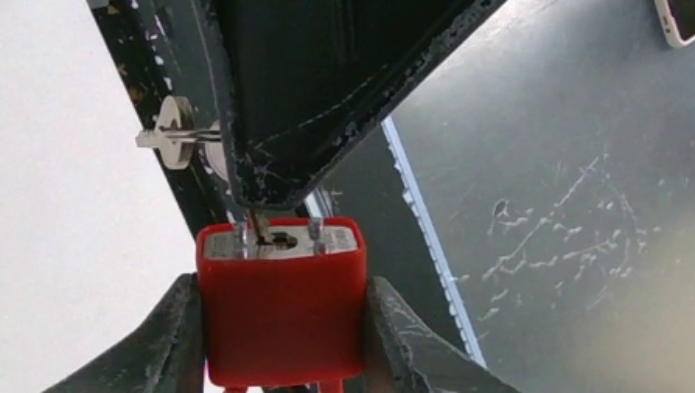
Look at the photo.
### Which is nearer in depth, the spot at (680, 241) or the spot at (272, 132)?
The spot at (272, 132) is the nearer one.

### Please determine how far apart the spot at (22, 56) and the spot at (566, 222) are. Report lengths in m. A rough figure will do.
Just about 0.40 m.

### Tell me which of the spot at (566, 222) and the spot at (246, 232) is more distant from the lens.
I'd go with the spot at (566, 222).

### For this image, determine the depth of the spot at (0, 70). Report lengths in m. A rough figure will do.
About 0.33 m.

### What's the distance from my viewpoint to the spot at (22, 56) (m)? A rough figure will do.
0.33 m from the camera.

